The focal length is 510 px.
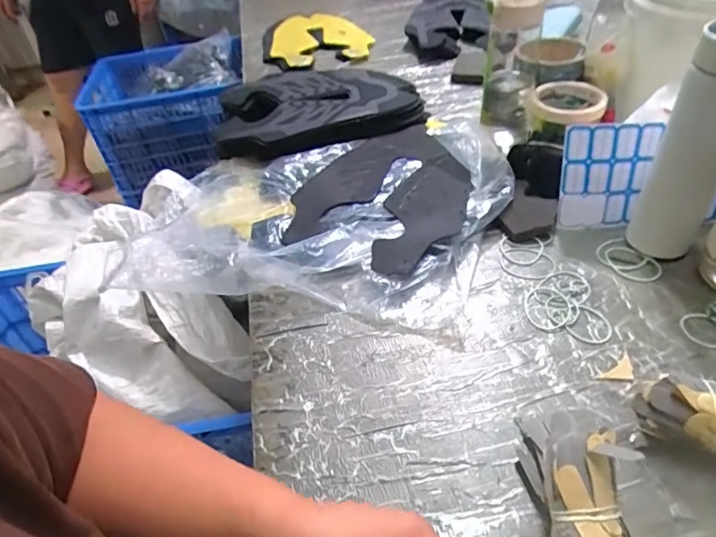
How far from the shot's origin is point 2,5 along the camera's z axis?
176.5cm

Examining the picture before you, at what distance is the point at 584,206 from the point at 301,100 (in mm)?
433

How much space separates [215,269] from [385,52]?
655mm

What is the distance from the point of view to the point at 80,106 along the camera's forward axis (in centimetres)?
136.0

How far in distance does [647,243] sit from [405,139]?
342mm

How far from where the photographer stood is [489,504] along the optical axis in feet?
1.249

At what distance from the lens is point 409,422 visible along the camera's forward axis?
43.7 centimetres

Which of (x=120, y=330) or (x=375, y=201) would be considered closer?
(x=375, y=201)

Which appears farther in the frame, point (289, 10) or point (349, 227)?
point (289, 10)

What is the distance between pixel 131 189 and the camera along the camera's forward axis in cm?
161.4

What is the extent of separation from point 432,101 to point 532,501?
662 millimetres

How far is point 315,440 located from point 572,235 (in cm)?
38.5

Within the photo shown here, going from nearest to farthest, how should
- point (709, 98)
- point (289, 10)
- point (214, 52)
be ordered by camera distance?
point (709, 98) → point (289, 10) → point (214, 52)

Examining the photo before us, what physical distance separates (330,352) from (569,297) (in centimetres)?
25.0

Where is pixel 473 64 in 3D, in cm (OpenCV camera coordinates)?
(21.2, -37.3, 92.7)

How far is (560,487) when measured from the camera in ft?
1.111

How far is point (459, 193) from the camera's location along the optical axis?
603 mm

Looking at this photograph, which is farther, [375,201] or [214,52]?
[214,52]

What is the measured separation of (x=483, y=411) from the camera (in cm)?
43.7

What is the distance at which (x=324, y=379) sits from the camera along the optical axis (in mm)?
474

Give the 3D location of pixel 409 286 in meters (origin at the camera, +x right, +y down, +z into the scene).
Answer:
(0.054, 0.019, 0.530)

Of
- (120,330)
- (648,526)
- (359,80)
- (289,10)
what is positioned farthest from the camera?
(289,10)

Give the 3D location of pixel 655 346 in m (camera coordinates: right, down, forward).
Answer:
(0.276, 0.072, 0.469)
